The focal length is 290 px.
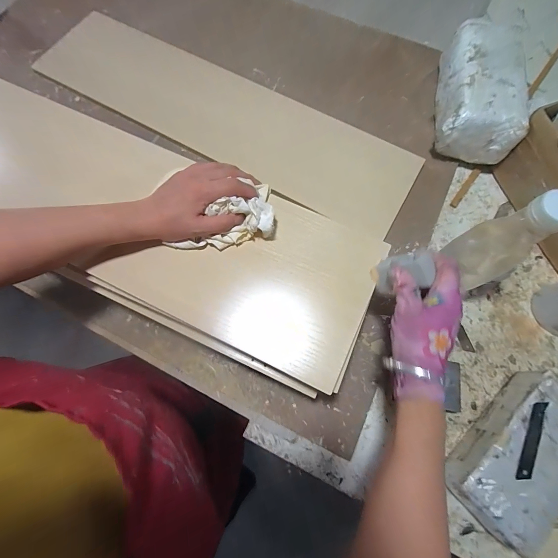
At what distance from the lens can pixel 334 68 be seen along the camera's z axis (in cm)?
61.1

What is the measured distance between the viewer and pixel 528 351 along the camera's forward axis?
0.45 meters

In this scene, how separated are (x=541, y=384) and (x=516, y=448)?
0.10 meters

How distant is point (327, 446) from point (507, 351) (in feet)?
1.06

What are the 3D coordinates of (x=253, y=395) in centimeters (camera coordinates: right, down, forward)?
(-3.7, 17.1, 42.3)

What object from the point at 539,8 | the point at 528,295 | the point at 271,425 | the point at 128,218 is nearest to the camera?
the point at 128,218

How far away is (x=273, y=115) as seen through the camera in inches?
22.31

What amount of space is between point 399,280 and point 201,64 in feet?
2.06

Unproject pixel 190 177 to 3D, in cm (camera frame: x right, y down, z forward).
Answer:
(-10.0, -11.6, 33.3)

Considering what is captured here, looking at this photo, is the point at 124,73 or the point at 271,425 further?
the point at 124,73

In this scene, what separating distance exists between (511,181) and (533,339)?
30.1cm

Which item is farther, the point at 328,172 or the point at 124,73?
the point at 124,73

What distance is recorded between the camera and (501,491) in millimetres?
336

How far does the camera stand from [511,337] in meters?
0.46

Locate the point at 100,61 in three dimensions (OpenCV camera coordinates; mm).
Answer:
(-393, -481, 650)

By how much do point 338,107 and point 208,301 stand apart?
515 mm

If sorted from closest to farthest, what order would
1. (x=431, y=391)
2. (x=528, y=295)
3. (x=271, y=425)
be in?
(x=431, y=391) → (x=271, y=425) → (x=528, y=295)

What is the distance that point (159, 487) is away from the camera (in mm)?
221

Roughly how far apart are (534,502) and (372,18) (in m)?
1.02

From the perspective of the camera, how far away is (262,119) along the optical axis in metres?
0.57

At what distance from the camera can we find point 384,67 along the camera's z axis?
24.22 inches

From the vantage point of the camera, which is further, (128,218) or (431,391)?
(128,218)

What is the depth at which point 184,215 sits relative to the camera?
0.33 metres
